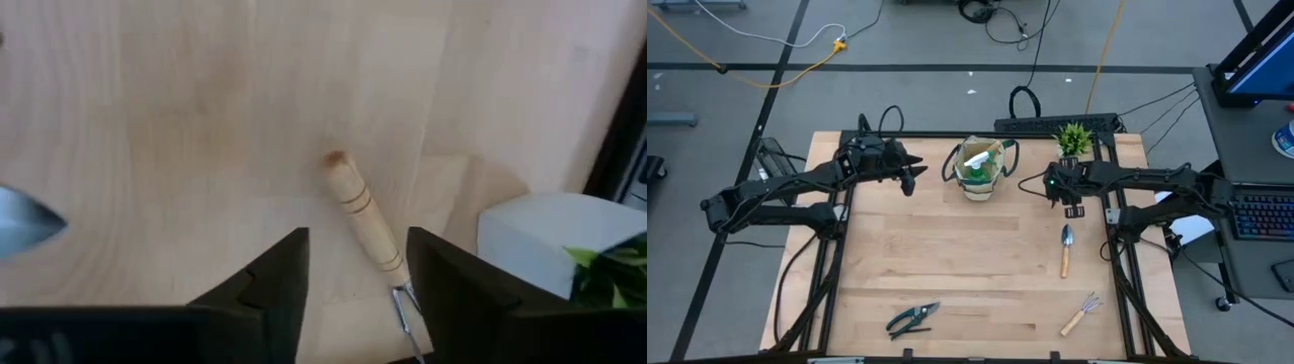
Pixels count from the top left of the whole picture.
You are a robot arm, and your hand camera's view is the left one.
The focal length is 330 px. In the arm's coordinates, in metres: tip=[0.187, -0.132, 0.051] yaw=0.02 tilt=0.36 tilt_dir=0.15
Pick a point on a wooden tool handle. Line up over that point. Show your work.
Wooden tool handle: pixel (356, 206)
Where the gripper would land: (305, 187)
Error right in the picture: about 0.029 m
Error up in the picture: about -0.015 m
Picture right, in the arm's axes = (cos(yaw), sin(yaw)) = (cos(0.02), sin(0.02)) = (1.000, 0.020)
Picture up, in the arm's axes = (-sin(yaw), cos(yaw)) = (-0.020, 1.000)
Move = error right * picture right + error up * picture up = 0.029 * (1.000, 0.020) + (-0.015) * (-0.020, 1.000) = (0.029, -0.014) m
Goal = tip + move = (0.187, -0.132) + (0.029, -0.014) = (0.216, -0.146) m
Distance to move = sqrt(0.029^2 + (-0.014)^2) = 0.032 m
Lined up already (within 0.02 m)? 0.032 >= 0.02, so no
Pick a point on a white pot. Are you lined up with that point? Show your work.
White pot: pixel (546, 243)
Where the gripper would land: (305, 187)
Error right in the picture: about 0.109 m
Error up in the picture: about -0.026 m
Picture right, in the arm's axes = (cos(yaw), sin(yaw)) = (cos(0.02), sin(0.02)) = (1.000, 0.020)
Picture up, in the arm's axes = (-sin(yaw), cos(yaw)) = (-0.020, 1.000)
Move = error right * picture right + error up * picture up = 0.109 * (1.000, 0.020) + (-0.026) * (-0.020, 1.000) = (0.110, -0.024) m
Goal = tip + move = (0.187, -0.132) + (0.110, -0.024) = (0.297, -0.156) m
Distance to move = sqrt(0.110^2 + (-0.024)^2) = 0.113 m
Lined up (within 0.02 m)? 0.113 >= 0.02, so no
